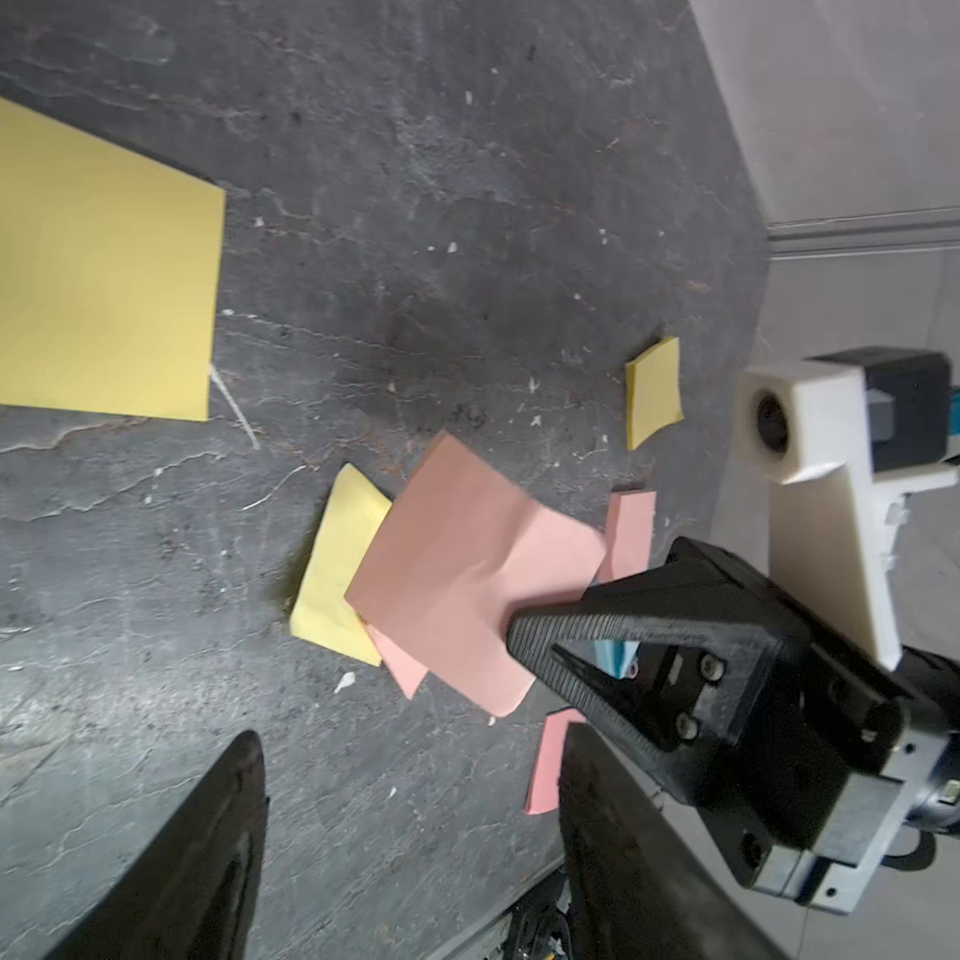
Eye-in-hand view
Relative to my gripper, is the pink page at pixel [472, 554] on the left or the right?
right
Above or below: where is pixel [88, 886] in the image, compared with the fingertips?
below
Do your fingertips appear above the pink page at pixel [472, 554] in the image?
no
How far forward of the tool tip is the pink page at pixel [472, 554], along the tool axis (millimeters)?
about 80 mm
